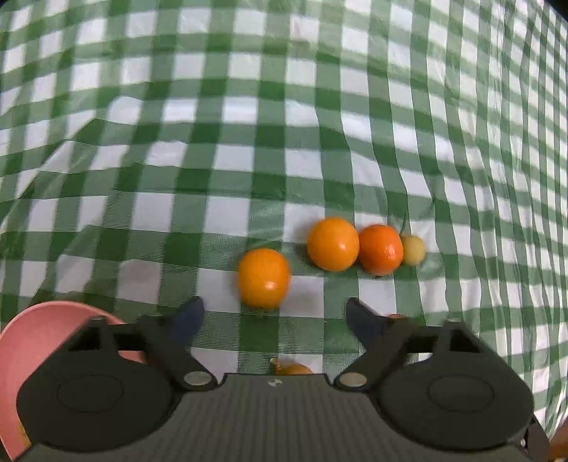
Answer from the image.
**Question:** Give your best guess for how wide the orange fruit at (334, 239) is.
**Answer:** The estimated width of the orange fruit at (334, 239) is 37 mm.

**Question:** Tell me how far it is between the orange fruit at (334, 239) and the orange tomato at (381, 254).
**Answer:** In the real scene, the orange fruit at (334, 239) and the orange tomato at (381, 254) are separated by 38 mm, point to point.

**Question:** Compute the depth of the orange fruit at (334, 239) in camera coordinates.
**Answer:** The camera sees the orange fruit at (334, 239) at a depth of 176 mm.

